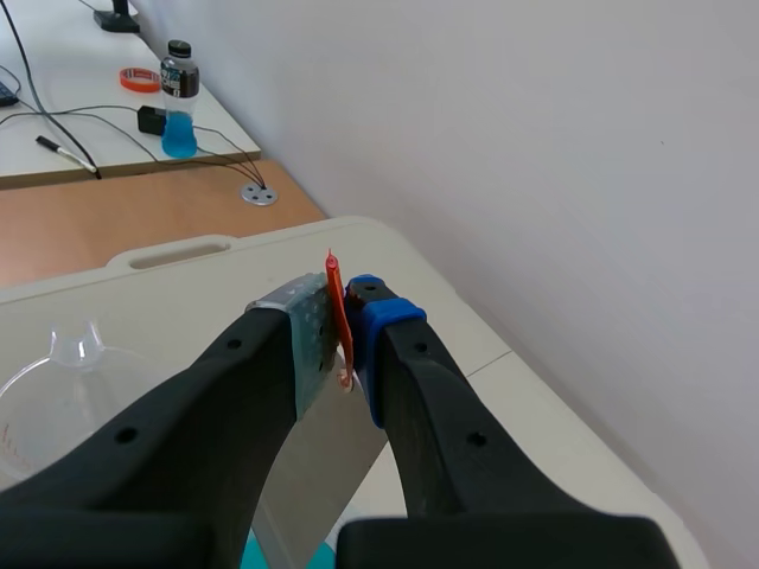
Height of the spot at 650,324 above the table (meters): 0.060
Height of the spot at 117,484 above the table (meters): 0.300
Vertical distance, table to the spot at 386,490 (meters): 0.000
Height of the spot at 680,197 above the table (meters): 0.195
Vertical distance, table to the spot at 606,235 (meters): 0.112
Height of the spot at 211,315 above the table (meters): 0.000
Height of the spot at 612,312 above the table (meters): 0.039
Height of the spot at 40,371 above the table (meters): 0.077
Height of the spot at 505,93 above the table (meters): 0.183
